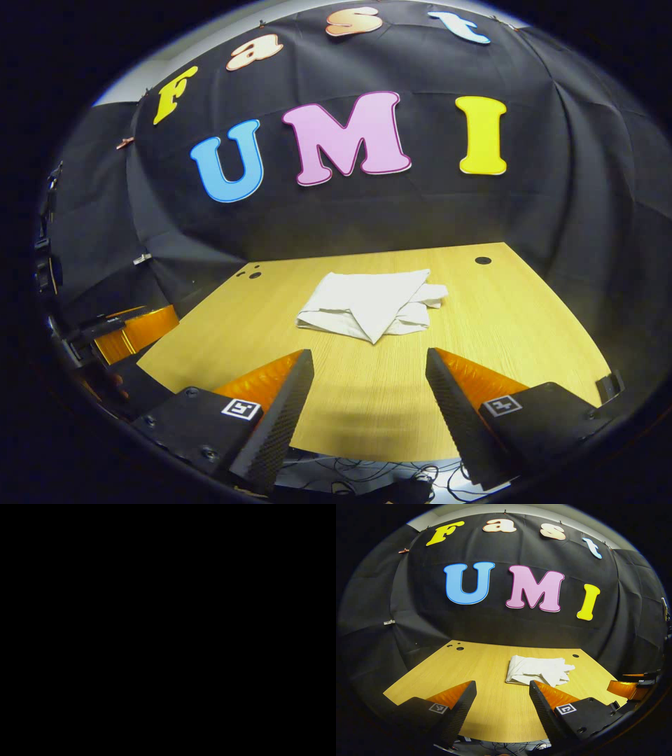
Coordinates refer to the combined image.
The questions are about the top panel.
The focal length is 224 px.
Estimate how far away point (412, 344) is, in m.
0.404
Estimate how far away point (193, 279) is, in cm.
88.6
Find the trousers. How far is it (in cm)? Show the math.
Position in the image: (368, 303)
Edges: (300, 310), (440, 304)
Size in the image = sqrt((440 - 300)^2 + (310 - 304)^2) = 140 px
Real size ≈ 34.1 cm
Distance = focal length * real size / size in the image = 224 * 34.1 / 140 = 54.6 cm
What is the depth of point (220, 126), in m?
0.536
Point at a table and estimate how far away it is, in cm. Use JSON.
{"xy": [513, 337], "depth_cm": 35.4}
